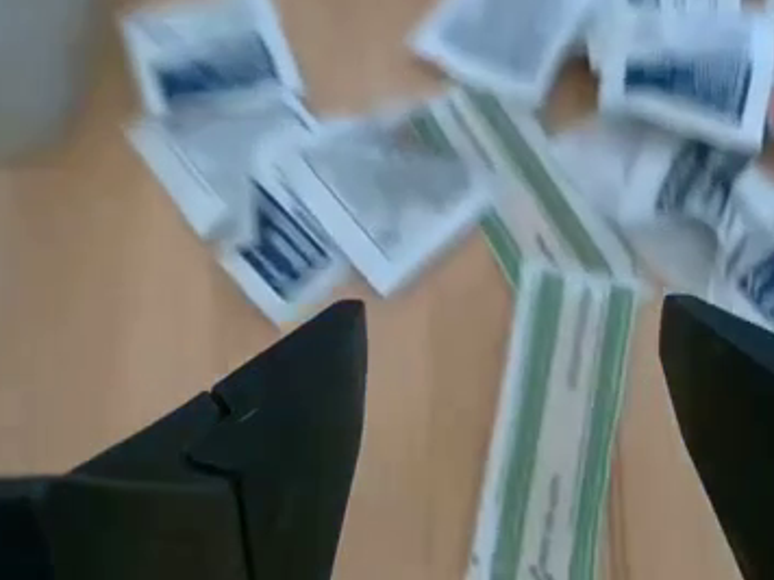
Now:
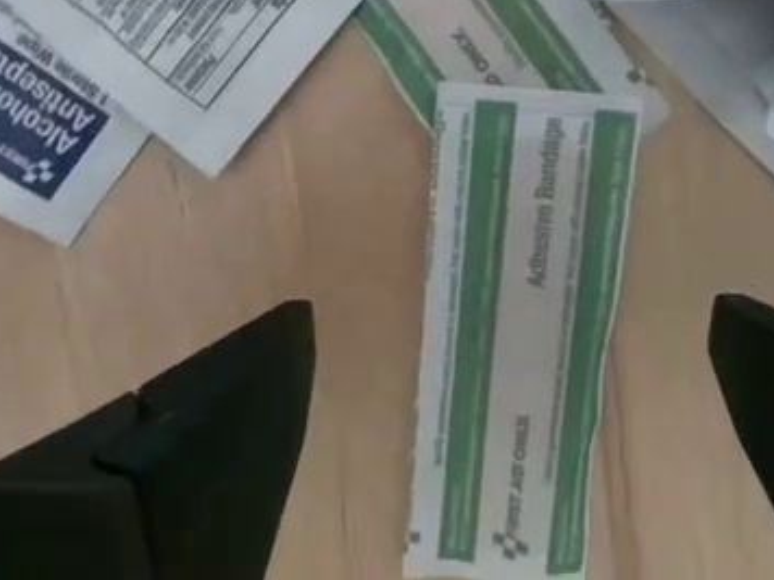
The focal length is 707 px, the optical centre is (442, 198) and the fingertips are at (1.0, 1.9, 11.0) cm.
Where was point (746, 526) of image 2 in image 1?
out of view
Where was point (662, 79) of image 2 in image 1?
[650, 275]
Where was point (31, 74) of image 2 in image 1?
[295, 229]
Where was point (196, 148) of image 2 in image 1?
[380, 282]
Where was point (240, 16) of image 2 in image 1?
[419, 213]
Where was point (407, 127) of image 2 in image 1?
[501, 283]
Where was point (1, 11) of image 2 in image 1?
[289, 195]
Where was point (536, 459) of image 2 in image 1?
[563, 509]
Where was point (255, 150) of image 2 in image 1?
[412, 288]
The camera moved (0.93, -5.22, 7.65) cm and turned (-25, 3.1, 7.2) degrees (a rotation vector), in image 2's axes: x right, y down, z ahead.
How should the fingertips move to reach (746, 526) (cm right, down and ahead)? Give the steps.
Same point in image 1: out of view, so can't triangulate
Depth ~ 12.1 cm
Right of the camera = (x - centre x) * depth / focal length = (746 - 442) * 12.1 / 707 = 5.2 cm
Down from the camera = (y - centre y) * depth / focal length = (526 - 198) * 12.1 / 707 = 5.6 cm
From the fingertips = (right, down, depth) - fingertips = (5.2, 5.6, 12.1) - (1.0, 1.9, 11.0) = (4.2, 3.7, 1.1) cm
Is that point where the fingertips would close? no
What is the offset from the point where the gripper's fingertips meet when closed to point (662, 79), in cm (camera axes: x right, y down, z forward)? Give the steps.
Same point in image 1: (650, 275)
Lens distortion: small
With the camera's turn undone = (650, 275) rotated by (25, -3.1, -7.2) degrees = (607, -67)
Parallax in y = -67 - 79 = -146 px
Pixels from centre = -67 - 198 = -265 px
Depth = (focal length * move down - pixels from centre * move ahead) / parallax = (707 * (-5.22) - (-265) * 7.65) / (-146) = (-3690.54 - (-2027.25)) / (-146) = -1663.29 / (-146) = 11.4 cm
Right of the camera = (x - centre x) * depth / focal length = (662 - 442) * 11.4 / 707 = 3.5 cm
Down from the camera = (y - centre y) * depth / focal length = (79 - 198) * 11.4 / 707 = -1.9 cm
From the fingertips = (right, down, depth) - fingertips = (3.5, -1.9, 11.4) - (1.0, 1.9, 11.0) = (2.5, -3.8, 0.4) cm
Is that point where the fingertips would close? no
